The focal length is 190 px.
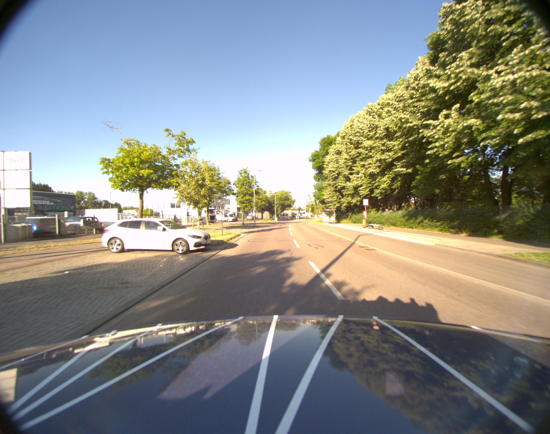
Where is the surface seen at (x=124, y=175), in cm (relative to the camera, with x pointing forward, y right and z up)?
(1512, -1190, 345)

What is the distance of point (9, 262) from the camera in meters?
6.89

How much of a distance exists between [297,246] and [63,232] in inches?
609

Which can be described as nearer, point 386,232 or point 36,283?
point 36,283

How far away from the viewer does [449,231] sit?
533 inches

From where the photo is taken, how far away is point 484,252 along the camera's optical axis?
7557mm

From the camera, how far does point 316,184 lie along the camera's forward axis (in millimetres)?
41475

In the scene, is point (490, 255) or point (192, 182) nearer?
point (490, 255)

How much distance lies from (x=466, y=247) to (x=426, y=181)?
7339 mm

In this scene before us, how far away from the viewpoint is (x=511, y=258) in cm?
646

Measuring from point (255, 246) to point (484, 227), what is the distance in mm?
13741

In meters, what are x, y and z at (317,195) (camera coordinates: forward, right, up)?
(41.20, 8.84, 5.16)

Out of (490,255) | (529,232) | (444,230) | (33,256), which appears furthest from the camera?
(444,230)

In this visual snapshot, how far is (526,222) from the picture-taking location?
9457 millimetres

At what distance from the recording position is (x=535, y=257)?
6459 millimetres

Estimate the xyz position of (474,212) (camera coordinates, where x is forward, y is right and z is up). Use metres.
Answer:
(12.41, 12.78, 0.43)

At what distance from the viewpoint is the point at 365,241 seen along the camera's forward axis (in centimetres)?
1219

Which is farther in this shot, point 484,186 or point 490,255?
point 484,186

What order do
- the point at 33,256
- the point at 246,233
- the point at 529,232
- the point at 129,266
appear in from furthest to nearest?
1. the point at 246,233
2. the point at 529,232
3. the point at 33,256
4. the point at 129,266

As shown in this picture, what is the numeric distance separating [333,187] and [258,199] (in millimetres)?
26949

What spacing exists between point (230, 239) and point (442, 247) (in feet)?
38.8

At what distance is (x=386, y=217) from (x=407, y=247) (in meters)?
13.6

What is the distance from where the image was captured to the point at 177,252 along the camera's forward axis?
25.6 ft
